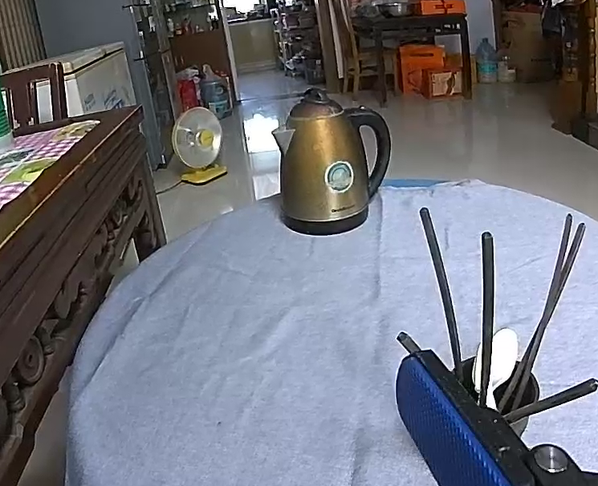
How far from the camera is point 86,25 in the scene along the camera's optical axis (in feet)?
8.72

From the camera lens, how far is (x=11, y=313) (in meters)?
0.45

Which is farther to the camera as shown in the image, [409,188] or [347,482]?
[409,188]

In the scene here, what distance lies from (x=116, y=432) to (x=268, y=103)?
4.30 m

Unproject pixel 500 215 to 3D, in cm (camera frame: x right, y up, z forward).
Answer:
(37.0, 4.4, 84.4)

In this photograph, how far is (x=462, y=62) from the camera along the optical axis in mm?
4165

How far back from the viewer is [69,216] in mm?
638

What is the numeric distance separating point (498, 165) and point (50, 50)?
2873 millimetres

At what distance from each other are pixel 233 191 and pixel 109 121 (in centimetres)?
178.9

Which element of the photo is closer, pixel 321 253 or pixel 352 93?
pixel 321 253

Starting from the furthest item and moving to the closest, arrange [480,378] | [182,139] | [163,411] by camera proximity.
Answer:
1. [182,139]
2. [163,411]
3. [480,378]

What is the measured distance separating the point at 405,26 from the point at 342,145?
377.8cm

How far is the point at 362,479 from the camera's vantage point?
16.46 inches

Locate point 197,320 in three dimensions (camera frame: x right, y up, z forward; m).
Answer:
(-0.135, -0.106, 0.655)

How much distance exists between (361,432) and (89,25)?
9.853 ft

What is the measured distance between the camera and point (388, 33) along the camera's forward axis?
14.080 ft

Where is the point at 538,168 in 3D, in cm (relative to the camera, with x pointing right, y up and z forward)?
(142.2, 39.7, 262.5)

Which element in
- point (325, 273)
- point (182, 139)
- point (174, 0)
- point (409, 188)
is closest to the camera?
point (325, 273)

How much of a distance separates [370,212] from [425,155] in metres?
2.23

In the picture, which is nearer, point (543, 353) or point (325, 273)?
point (543, 353)

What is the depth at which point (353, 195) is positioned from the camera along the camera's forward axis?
2.746 feet

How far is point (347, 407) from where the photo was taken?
1.658 ft

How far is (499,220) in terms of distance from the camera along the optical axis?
32.59 inches
